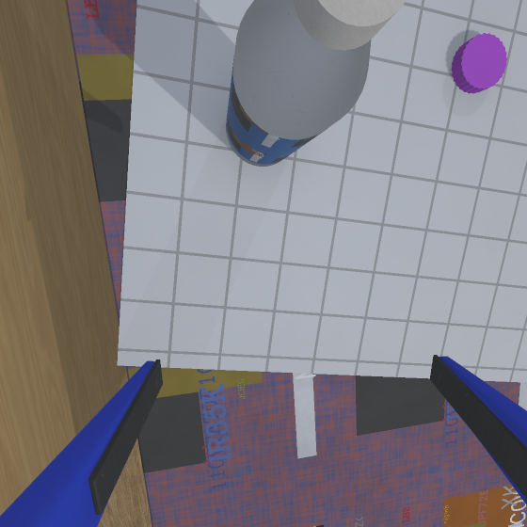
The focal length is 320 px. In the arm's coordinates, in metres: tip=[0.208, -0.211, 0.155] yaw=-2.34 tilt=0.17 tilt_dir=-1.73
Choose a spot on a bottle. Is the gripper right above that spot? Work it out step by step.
Bottle: pixel (298, 71)
Where the gripper would land: (245, 266)
Gap right in the picture: about 0.008 m
Gap up in the picture: about 0.097 m
Picture right, in the arm's axes = (cos(yaw), sin(yaw)) = (cos(-2.34), sin(-2.34)) = (-0.696, -0.718)
Picture up, in the arm's axes = (-sin(yaw), cos(yaw)) = (0.718, -0.696)
Move = gap right * picture right + gap up * picture up = 0.008 * (-0.696, -0.718) + 0.097 * (0.718, -0.696) = (0.064, -0.073) m
Goal = tip + move = (0.208, -0.211) + (0.064, -0.073) = (0.272, -0.284) m
Length of the move = sqrt(0.064^2 + (-0.073)^2) = 0.097 m
Lined up (within 0.02 m)? 0.097 >= 0.02, so no
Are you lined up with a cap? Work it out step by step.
Cap: pixel (479, 63)
Where the gripper would land: (245, 266)
Gap right in the picture: about 0.196 m
Gap up in the picture: about 0.164 m
Picture right, in the arm's axes = (cos(yaw), sin(yaw)) = (cos(-2.34), sin(-2.34)) = (-0.696, -0.718)
Picture up, in the arm's axes = (-sin(yaw), cos(yaw)) = (0.718, -0.696)
Move = gap right * picture right + gap up * picture up = 0.196 * (-0.696, -0.718) + 0.164 * (0.718, -0.696) = (-0.019, -0.255) m
Goal = tip + move = (0.208, -0.211) + (-0.019, -0.255) = (0.189, -0.466) m
Length of the move = sqrt((-0.019)^2 + (-0.255)^2) = 0.256 m
Lined up (within 0.02 m)? 0.256 >= 0.02, so no
